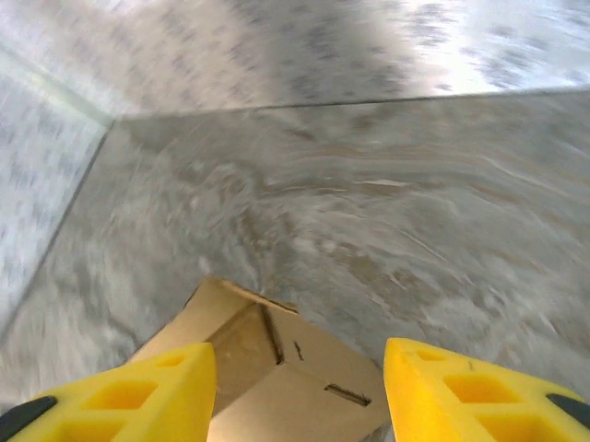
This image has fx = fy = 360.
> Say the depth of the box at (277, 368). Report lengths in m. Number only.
0.20
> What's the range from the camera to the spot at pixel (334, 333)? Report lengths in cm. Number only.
37
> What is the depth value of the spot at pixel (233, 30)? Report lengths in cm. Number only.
42
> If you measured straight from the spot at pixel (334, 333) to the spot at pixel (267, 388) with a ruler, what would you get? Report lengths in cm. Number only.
17
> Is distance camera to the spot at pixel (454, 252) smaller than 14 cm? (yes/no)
No
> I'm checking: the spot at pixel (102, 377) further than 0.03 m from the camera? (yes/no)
Yes
